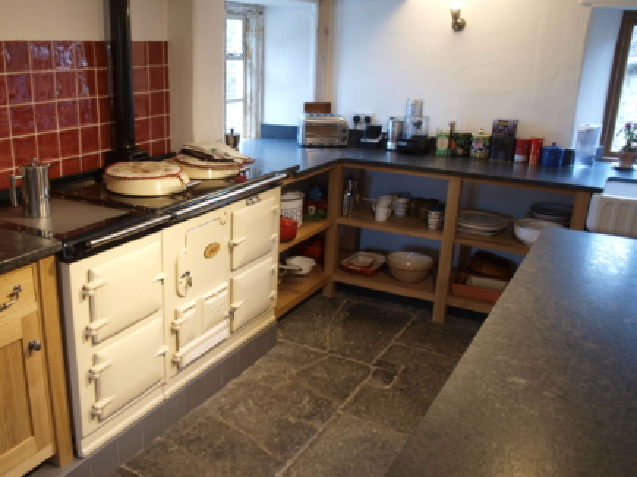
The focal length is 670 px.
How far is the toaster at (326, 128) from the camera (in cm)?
372.1
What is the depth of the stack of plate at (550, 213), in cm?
332.0
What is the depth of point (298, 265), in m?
3.643
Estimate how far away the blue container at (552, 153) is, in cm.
328.7
